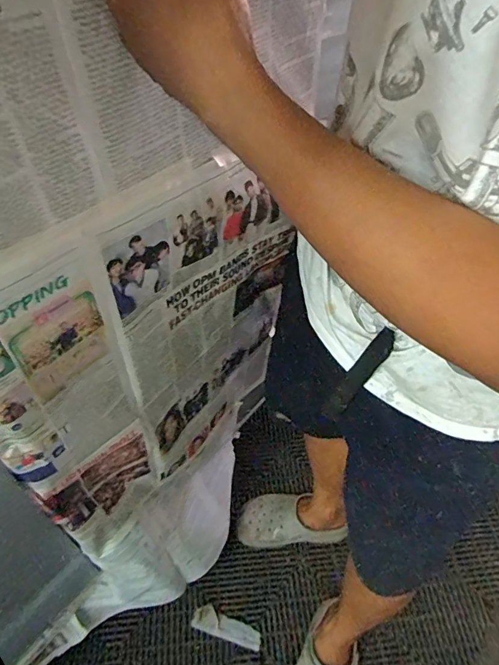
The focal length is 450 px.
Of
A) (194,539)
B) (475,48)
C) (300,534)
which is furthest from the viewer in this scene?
(300,534)

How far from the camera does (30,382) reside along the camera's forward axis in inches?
15.64

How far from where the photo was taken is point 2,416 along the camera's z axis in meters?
0.391

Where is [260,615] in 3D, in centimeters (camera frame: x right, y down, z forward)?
(2.6, 64.1, 102.2)

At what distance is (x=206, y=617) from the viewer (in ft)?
3.355

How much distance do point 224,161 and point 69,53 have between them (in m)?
0.191

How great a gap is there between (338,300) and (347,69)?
0.789ft

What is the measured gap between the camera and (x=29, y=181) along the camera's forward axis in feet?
1.042

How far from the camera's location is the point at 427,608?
1.056 metres

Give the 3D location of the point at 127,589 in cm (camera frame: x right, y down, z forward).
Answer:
(-22.0, 46.2, 81.1)

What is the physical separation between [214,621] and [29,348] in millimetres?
908

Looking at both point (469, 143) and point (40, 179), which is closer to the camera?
point (469, 143)

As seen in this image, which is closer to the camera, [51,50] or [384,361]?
[51,50]

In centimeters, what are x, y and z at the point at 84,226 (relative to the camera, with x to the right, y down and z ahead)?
(-13.5, -8.8, 37.3)

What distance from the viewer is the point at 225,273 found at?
0.577m

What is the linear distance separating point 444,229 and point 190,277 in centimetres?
33.7

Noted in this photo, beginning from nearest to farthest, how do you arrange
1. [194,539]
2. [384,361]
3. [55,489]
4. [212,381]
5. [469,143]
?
[469,143]
[384,361]
[55,489]
[212,381]
[194,539]

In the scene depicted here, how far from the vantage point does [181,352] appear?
589mm

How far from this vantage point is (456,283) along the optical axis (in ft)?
0.738

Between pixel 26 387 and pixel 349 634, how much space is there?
2.632ft

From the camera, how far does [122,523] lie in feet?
2.290

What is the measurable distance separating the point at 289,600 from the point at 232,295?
0.795 m
